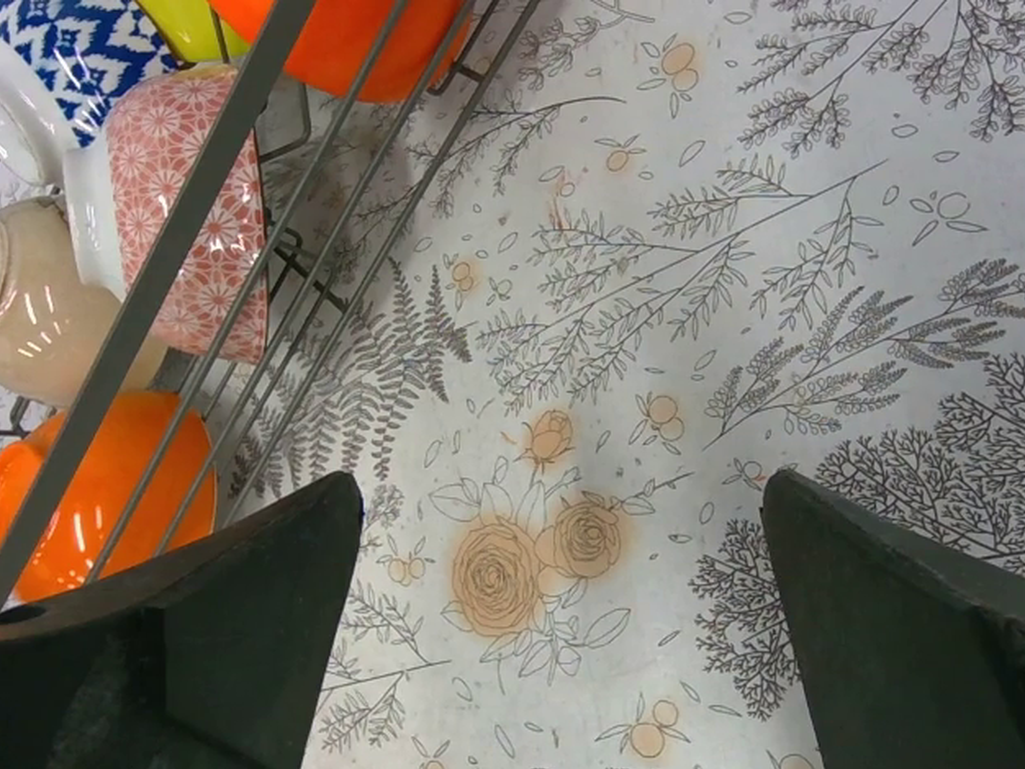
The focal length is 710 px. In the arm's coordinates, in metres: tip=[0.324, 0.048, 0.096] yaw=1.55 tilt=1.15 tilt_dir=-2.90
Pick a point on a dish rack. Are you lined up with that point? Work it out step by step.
Dish rack: pixel (189, 213)
Going straight down, the gripper lands at: (710, 507)
Error right in the picture ~ -0.112 m
Error up in the picture ~ 0.082 m
Picture right, in the arm's axes = (cos(yaw), sin(yaw)) = (cos(1.55), sin(1.55)) = (0.021, 1.000)
Picture up, in the arm's axes = (-sin(yaw), cos(yaw)) = (-1.000, 0.021)
Move = error right * picture right + error up * picture up = -0.112 * (0.021, 1.000) + 0.082 * (-1.000, 0.021) = (-0.084, -0.110) m
Target = tip + move = (0.324, 0.048) + (-0.084, -0.110) = (0.240, -0.062) m
Length of the move = sqrt((-0.084)**2 + (-0.110)**2) = 0.138 m
Lined up (within 0.02 m)? 0.138 >= 0.02, so no
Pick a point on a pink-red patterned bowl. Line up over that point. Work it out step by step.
Pink-red patterned bowl: pixel (126, 172)
Going straight down, the gripper lands at: (710, 507)
Error right in the picture ~ -0.153 m
Error up in the picture ~ 0.108 m
Picture right, in the arm's axes = (cos(yaw), sin(yaw)) = (cos(1.55), sin(1.55)) = (0.021, 1.000)
Picture up, in the arm's axes = (-sin(yaw), cos(yaw)) = (-1.000, 0.021)
Move = error right * picture right + error up * picture up = -0.153 * (0.021, 1.000) + 0.108 * (-1.000, 0.021) = (-0.111, -0.151) m
Target = tip + move = (0.324, 0.048) + (-0.111, -0.151) = (0.213, -0.103) m
Length of the move = sqrt((-0.111)**2 + (-0.151)**2) = 0.187 m
Lined up to begin with (within 0.02 m)? 0.187 >= 0.02, so no
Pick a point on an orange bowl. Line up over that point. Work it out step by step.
Orange bowl: pixel (97, 494)
Going straight down, the gripper lands at: (710, 507)
Error right in the picture ~ -0.232 m
Error up in the picture ~ 0.008 m
Picture right, in the arm's axes = (cos(yaw), sin(yaw)) = (cos(1.55), sin(1.55)) = (0.021, 1.000)
Picture up, in the arm's axes = (-sin(yaw), cos(yaw)) = (-1.000, 0.021)
Move = error right * picture right + error up * picture up = -0.232 * (0.021, 1.000) + 0.008 * (-1.000, 0.021) = (-0.013, -0.232) m
Target = tip + move = (0.324, 0.048) + (-0.013, -0.232) = (0.311, -0.184) m
Length of the move = sqrt((-0.013)**2 + (-0.232)**2) = 0.232 m
Lined up to begin with (within 0.02 m)? 0.232 >= 0.02, so no
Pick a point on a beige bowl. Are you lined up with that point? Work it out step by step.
Beige bowl: pixel (25, 318)
Going straight down, the gripper lands at: (710, 507)
Error right in the picture ~ -0.287 m
Error up in the picture ~ 0.089 m
Picture right, in the arm's axes = (cos(yaw), sin(yaw)) = (cos(1.55), sin(1.55)) = (0.021, 1.000)
Picture up, in the arm's axes = (-sin(yaw), cos(yaw)) = (-1.000, 0.021)
Move = error right * picture right + error up * picture up = -0.287 * (0.021, 1.000) + 0.089 * (-1.000, 0.021) = (-0.095, -0.285) m
Target = tip + move = (0.324, 0.048) + (-0.095, -0.285) = (0.229, -0.237) m
Length of the move = sqrt((-0.095)**2 + (-0.285)**2) = 0.300 m
Lined up (within 0.02 m)? 0.300 >= 0.02, so no
